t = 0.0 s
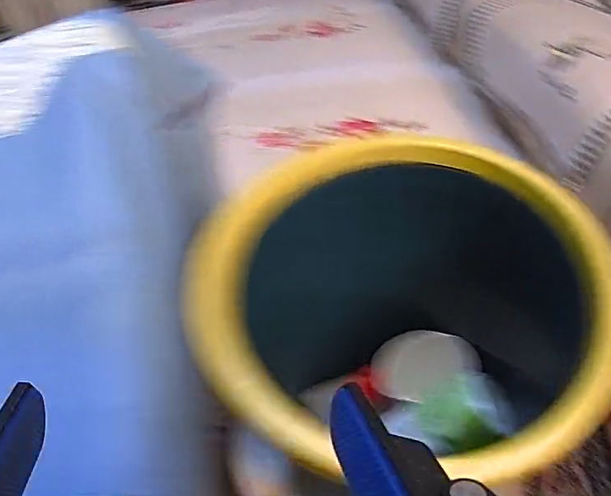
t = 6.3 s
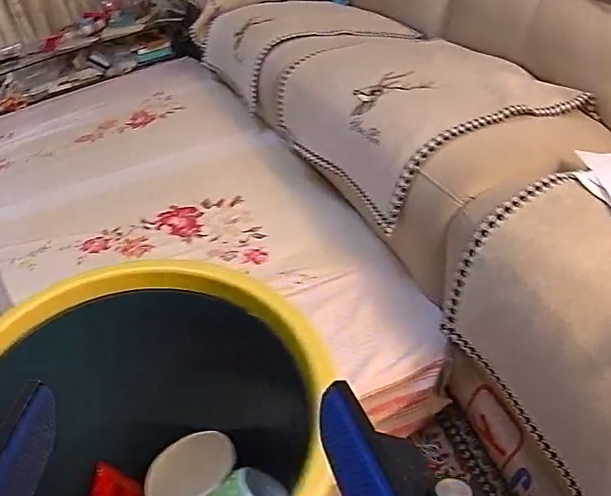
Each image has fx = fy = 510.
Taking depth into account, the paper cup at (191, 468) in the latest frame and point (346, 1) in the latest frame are 186 centimeters apart.
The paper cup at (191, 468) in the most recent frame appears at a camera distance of 36 centimeters.
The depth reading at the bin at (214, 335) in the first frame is 23 centimeters.
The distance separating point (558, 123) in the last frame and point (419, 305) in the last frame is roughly 46 centimeters.
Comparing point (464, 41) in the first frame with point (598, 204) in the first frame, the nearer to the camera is point (598, 204) in the first frame.
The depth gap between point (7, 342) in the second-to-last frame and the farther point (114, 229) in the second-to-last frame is 5 centimeters.
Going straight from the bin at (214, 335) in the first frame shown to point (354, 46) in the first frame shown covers 153 centimeters.
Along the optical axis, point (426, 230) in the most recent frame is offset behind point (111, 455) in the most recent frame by 47 centimeters.
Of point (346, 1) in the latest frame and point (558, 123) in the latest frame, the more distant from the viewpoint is point (346, 1) in the latest frame.
